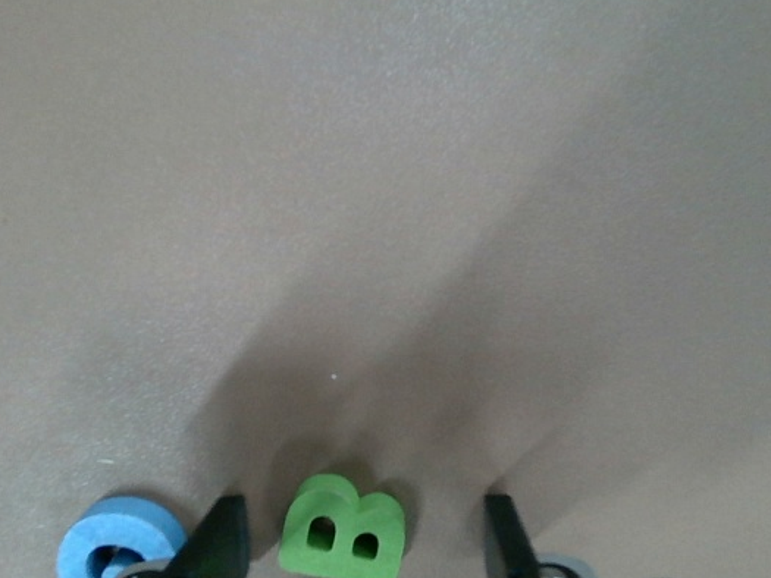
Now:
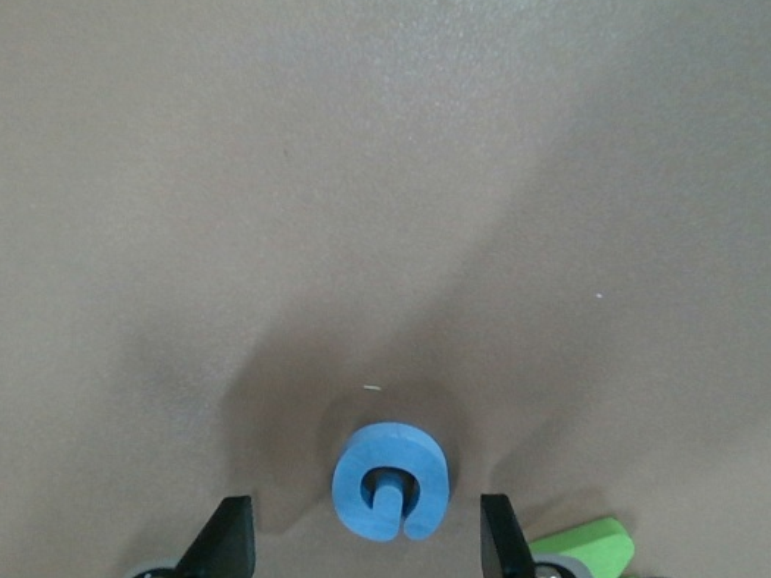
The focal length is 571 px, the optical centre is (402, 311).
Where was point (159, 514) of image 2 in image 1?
out of view
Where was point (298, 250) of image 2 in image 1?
[23, 319]
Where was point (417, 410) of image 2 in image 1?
[156, 485]
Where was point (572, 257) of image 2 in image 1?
[306, 337]
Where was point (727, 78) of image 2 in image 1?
[456, 164]
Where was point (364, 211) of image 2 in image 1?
[91, 283]
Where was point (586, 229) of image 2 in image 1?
[319, 309]
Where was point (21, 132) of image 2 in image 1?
out of view
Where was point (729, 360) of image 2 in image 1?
[471, 444]
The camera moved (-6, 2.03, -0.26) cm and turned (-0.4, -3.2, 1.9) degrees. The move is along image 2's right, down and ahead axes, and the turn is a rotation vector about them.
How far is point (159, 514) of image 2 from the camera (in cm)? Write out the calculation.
Same point in image 1: out of view, so can't triangulate
Depth by eye ≈ 16.7 cm
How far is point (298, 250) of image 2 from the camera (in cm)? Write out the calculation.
Same point in image 1: (23, 319)
Lens distortion: small
With the camera's turn undone = (23, 319) rotated by (0.4, 3.2, -1.9) degrees = (68, 326)
Disparity in x = 68 - 298 = -230 px
Pixels from centre = 68 - 402 = -334 px
Depth = (focal length · move right - pixels from centre · move ahead) / disparity = (571 · (-6) - (-334) · (-0.26)) / (-230) = (-3426 - 86.84) / (-230) = -3512.84 / (-230) = 15.3 cm
